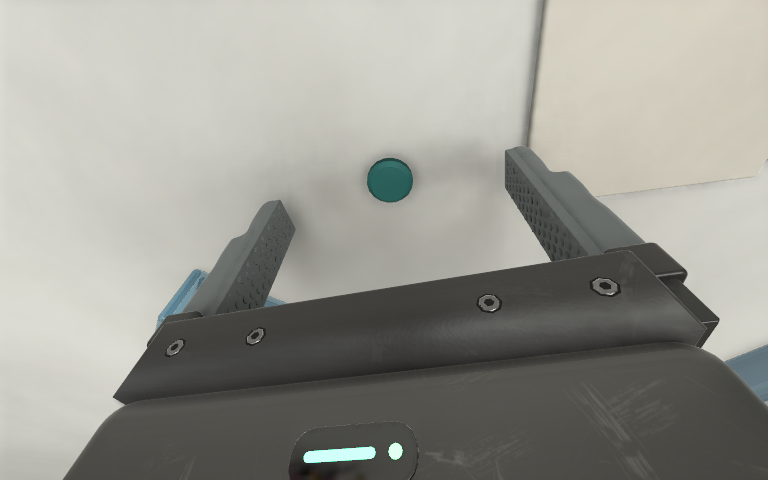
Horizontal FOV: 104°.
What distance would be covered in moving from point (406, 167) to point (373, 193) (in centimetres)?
2.4

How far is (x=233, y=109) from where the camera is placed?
15.0 cm

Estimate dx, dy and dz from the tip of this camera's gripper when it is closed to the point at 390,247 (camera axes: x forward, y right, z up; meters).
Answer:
(0.051, 0.001, -0.029)

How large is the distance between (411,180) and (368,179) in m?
0.024

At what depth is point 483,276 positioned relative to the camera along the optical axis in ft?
0.211

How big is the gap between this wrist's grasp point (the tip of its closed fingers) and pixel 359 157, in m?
0.030

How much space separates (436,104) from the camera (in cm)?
14.6

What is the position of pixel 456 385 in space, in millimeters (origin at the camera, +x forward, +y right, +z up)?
(47, 11, -23)

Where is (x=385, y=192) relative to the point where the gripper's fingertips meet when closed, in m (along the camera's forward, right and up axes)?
(0.018, -0.002, 0.003)

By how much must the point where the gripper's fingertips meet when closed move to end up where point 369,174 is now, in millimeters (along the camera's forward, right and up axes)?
(14, -11, 12)

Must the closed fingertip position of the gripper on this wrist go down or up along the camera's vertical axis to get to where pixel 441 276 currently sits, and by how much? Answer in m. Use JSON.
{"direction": "down", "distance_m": 0.050}

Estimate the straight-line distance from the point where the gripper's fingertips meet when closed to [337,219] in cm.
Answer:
5.1

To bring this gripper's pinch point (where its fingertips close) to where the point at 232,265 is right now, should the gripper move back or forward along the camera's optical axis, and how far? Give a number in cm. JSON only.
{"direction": "back", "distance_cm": 3.6}

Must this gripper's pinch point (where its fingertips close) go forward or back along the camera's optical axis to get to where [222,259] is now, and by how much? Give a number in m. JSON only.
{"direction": "back", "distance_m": 0.031}

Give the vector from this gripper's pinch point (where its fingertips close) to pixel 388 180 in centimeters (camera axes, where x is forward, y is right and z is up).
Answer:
(1.4, -0.1, 0.9)

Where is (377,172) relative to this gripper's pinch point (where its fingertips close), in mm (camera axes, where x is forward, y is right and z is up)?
(11, -7, 13)

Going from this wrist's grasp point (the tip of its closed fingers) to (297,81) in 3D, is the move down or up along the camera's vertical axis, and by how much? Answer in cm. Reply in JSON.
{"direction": "up", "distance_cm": 5.1}

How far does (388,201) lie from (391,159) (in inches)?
0.95

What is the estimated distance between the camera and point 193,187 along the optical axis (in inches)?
7.01

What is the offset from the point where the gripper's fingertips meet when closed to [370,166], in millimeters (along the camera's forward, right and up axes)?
(16, -11, 17)
